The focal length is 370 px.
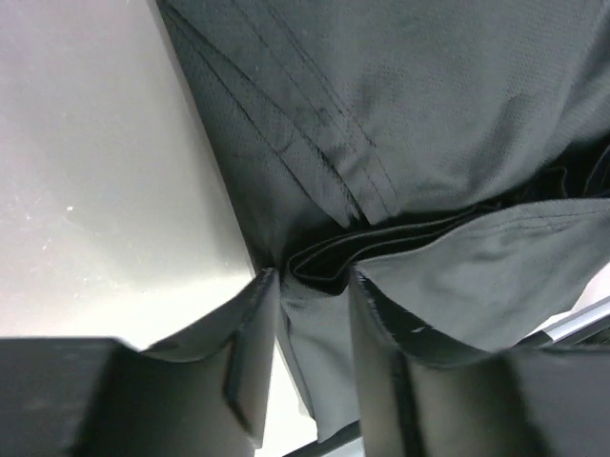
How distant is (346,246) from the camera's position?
15.4 centimetres

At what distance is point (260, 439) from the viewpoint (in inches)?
4.35

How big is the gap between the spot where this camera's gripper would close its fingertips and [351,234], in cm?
2.4

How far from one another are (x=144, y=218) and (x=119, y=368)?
0.302 ft

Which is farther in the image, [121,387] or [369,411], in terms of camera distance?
[369,411]

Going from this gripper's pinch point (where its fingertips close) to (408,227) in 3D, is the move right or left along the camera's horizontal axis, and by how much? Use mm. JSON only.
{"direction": "right", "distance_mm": 41}

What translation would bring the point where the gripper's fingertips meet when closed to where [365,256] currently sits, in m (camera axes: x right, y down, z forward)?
(0.023, -0.007, 0.011)

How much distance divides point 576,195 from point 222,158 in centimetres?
17.9

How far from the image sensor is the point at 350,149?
129mm

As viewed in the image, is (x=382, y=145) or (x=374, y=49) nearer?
(x=374, y=49)

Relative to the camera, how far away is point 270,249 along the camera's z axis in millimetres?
145

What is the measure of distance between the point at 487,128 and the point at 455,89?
25mm

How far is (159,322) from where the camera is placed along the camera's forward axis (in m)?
0.154

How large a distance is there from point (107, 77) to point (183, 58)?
0.020m

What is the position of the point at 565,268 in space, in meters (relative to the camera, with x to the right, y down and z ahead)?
(0.166, 0.026, 0.239)

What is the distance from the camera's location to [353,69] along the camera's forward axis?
114 mm

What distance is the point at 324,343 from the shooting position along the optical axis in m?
0.195

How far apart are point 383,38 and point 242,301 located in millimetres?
89

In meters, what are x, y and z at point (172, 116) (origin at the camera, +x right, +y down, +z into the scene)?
(-0.039, -0.032, 0.106)

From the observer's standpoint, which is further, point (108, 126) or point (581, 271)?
point (581, 271)

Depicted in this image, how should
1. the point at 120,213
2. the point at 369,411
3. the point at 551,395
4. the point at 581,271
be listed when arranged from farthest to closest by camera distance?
1. the point at 581,271
2. the point at 120,213
3. the point at 369,411
4. the point at 551,395

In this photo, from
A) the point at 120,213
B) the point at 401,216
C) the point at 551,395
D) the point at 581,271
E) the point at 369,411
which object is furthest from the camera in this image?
the point at 581,271

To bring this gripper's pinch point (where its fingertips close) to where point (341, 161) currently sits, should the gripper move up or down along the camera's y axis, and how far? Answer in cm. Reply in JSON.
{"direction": "up", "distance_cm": 4.3}

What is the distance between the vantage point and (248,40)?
0.099 meters

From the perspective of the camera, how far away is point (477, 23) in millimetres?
118

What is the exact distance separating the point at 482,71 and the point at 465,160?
34 millimetres

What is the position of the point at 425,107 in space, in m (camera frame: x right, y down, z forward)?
(0.040, -0.043, 0.129)
